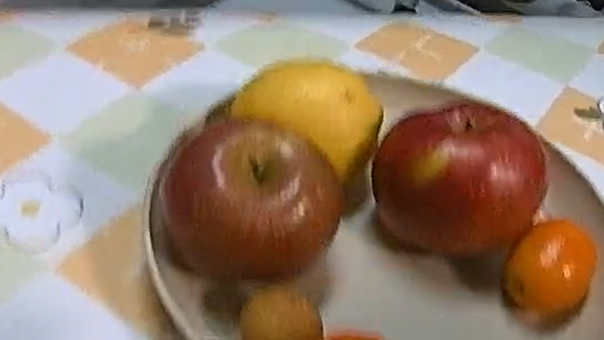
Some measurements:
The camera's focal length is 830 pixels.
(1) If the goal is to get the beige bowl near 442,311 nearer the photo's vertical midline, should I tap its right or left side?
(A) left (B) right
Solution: (B)
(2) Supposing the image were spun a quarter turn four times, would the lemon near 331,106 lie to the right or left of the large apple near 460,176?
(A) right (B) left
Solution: (B)
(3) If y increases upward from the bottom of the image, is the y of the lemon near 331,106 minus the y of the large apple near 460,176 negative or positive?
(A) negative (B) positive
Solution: (B)
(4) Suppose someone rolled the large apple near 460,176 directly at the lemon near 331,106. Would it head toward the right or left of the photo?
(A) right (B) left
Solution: (B)
